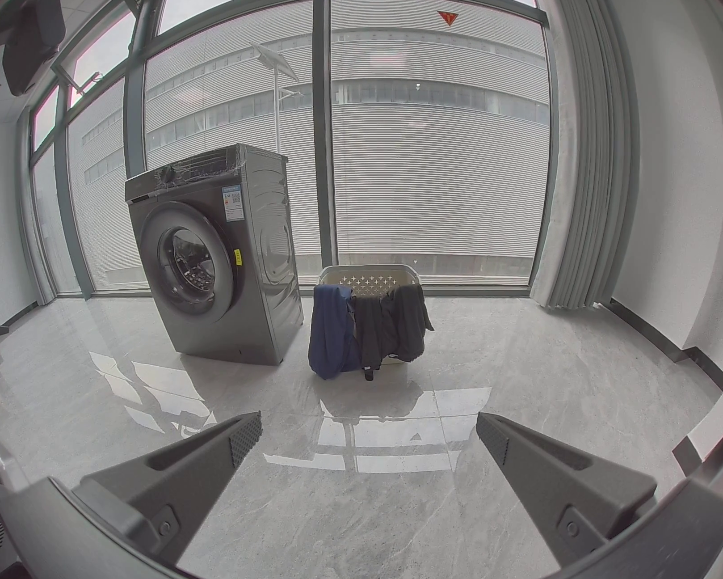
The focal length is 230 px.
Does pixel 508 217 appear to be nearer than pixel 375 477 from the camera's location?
No

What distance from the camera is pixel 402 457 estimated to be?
0.56 meters

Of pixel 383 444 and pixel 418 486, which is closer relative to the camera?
pixel 418 486

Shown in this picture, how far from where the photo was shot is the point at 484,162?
1.24m

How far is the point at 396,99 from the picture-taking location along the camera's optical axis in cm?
112.0

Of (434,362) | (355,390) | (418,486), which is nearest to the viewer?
(418,486)

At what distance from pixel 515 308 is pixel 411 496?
4.260 feet

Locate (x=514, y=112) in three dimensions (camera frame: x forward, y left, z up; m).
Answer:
(1.081, -0.953, 1.121)

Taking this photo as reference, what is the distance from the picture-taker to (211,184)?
0.62 meters

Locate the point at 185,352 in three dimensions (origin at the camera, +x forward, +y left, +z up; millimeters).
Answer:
(940, 853, -301)

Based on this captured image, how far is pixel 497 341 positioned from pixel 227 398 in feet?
4.00

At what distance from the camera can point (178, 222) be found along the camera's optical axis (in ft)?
2.16

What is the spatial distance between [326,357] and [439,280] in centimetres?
105.4

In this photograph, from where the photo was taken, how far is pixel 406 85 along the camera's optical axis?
1078 mm

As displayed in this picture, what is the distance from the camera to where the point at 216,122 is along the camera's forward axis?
116.0 centimetres

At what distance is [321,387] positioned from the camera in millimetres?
816

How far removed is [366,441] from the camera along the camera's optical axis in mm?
609

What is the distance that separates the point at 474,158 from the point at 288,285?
1298 millimetres

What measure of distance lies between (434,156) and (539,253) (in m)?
1.00

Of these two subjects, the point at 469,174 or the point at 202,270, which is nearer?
the point at 202,270

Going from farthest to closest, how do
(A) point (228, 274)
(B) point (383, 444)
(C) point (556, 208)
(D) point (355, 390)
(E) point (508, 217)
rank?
(E) point (508, 217)
(C) point (556, 208)
(D) point (355, 390)
(A) point (228, 274)
(B) point (383, 444)

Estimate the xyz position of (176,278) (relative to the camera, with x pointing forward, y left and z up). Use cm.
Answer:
(81.6, 77.0, 5.1)

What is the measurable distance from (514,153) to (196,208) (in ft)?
5.62
